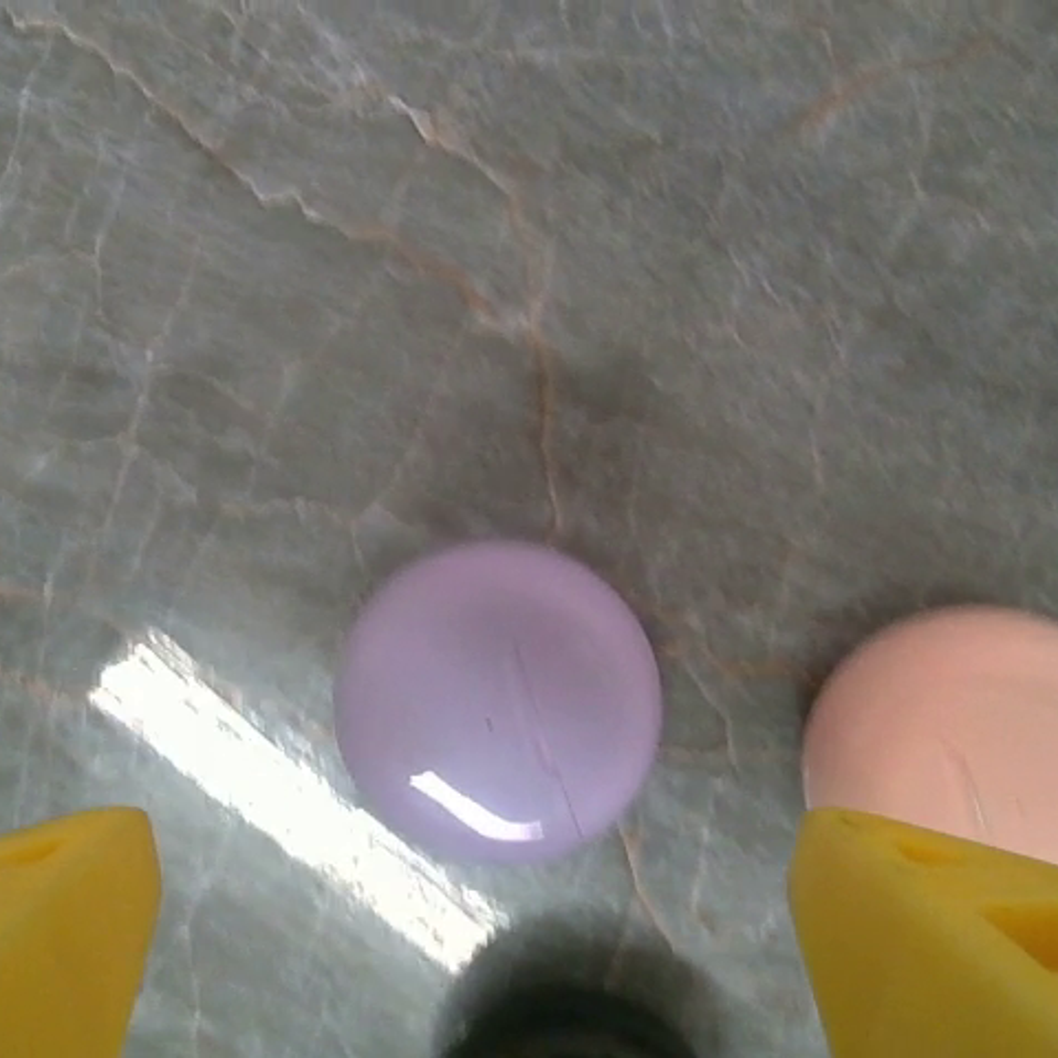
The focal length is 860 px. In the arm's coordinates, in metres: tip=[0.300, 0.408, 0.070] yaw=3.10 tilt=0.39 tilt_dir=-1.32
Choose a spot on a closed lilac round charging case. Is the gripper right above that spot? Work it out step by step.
Closed lilac round charging case: pixel (499, 702)
Going straight down, the gripper lands at: (496, 752)
Gap right in the picture ≈ 0.000 m
Gap up in the picture ≈ 0.007 m
Picture right, in the arm's axes = (cos(yaw), sin(yaw)) = (cos(3.10), sin(3.10)) = (-0.999, 0.042)
Picture up, in the arm's axes = (-sin(yaw), cos(yaw)) = (-0.042, -0.999)
Move = gap right × picture right + gap up × picture up = 0.000 × (-0.999, 0.042) + 0.007 × (-0.042, -0.999) = (0.000, -0.007) m
New position = tip + move = (0.300, 0.408) + (0.000, -0.007) = (0.300, 0.401) m
Distance to move = √(0.000² + (-0.007)²) = 0.007 m
Lined up (within 0.02 m)? 0.007 < 0.02, so yes
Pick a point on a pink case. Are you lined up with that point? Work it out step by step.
Pink case: pixel (981, 741)
Going straight down, the gripper lands at: (496, 752)
Gap right in the picture ≈ 0.066 m
Gap up in the picture ≈ 0.003 m
Picture right, in the arm's axes = (cos(yaw), sin(yaw)) = (cos(3.10), sin(3.10)) = (-0.999, 0.042)
Picture up, in the arm's axes = (-sin(yaw), cos(yaw)) = (-0.042, -0.999)
Move = gap right × picture right + gap up × picture up = 0.066 × (-0.999, 0.042) + 0.003 × (-0.042, -0.999) = (-0.066, 0.000) m
New position = tip + move = (0.300, 0.408) + (-0.066, 0.000) = (0.234, 0.408) m
Distance to move = √((-0.066)² + 0.000²) = 0.066 m
Lined up (within 0.02 m)? 0.066 ≥ 0.02, so no
